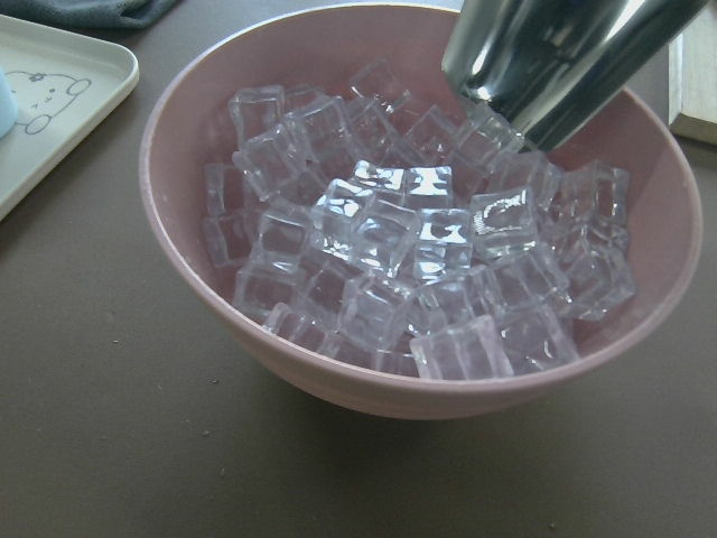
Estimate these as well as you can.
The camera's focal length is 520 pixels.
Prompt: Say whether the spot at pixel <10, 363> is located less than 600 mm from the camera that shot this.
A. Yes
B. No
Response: A.

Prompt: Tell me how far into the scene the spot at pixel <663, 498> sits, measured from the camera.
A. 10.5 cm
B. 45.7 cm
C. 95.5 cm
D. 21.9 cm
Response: D.

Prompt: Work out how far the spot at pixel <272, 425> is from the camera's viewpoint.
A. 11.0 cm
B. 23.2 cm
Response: B.

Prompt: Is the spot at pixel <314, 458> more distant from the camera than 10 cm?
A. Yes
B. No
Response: A.

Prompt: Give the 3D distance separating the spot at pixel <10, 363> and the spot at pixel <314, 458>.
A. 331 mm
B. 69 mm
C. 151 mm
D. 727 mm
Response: C.

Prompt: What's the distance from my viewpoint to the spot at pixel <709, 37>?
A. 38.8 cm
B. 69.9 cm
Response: A.

